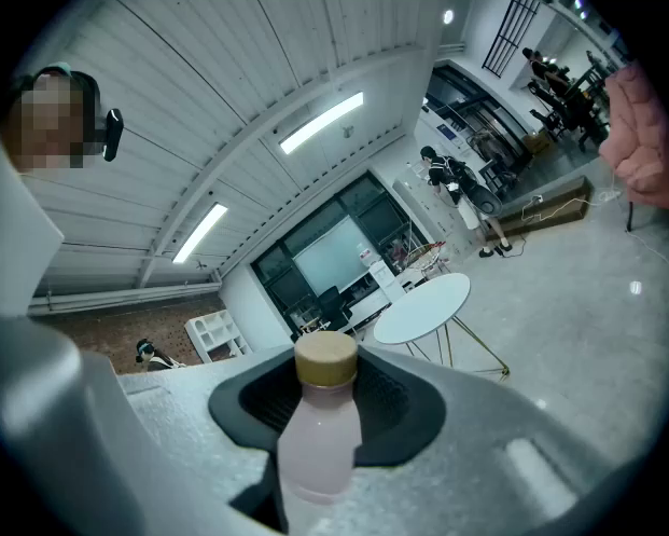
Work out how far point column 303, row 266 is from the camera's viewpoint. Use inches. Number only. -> 140.7
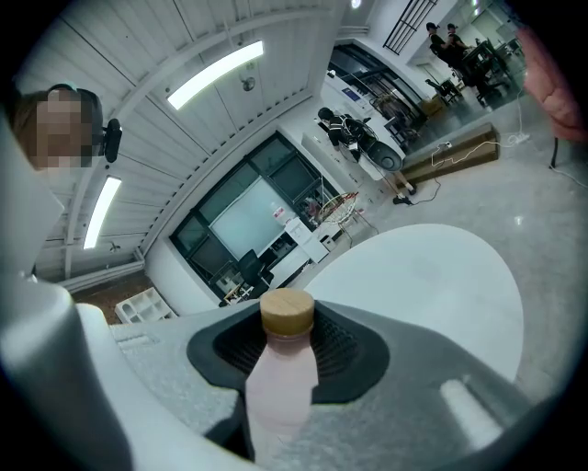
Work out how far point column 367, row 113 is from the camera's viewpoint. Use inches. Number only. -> 97.0
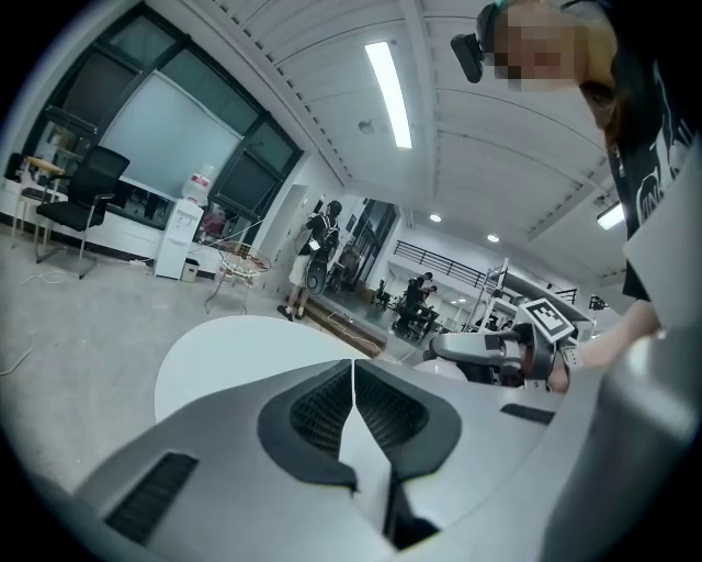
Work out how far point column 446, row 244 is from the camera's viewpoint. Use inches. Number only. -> 196.6
